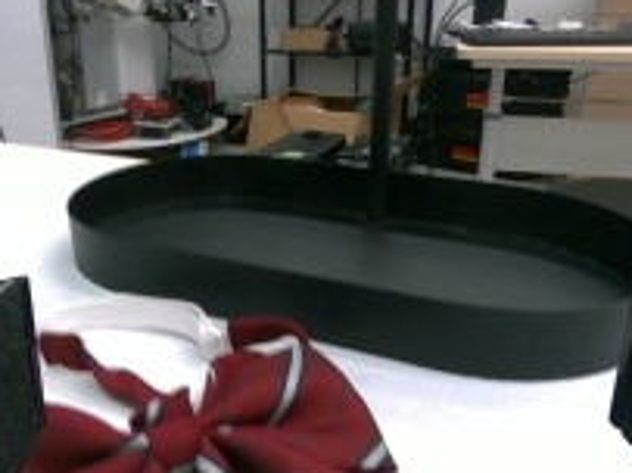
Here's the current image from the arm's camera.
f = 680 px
Of the point at (x=7, y=73) and the point at (x=477, y=191), which sits deeper in the scene?
The point at (x=7, y=73) is deeper.
Give the depth of the point at (x=144, y=10) relative to the camera. In m, please.
Roughly 2.91 m.
distance camera the point at (x=216, y=51)
In m, please.
Roughly 3.60 m from the viewpoint.
farther from camera: the point at (x=602, y=191) or the point at (x=434, y=157)?
The point at (x=434, y=157) is further.
what is distance of the point at (x=577, y=471) to the camera
In m, please.
It's about 0.21 m away.
Checking: how far is the point at (x=216, y=51) from the point at (x=7, y=73) (m)?
About 1.53 m apart.
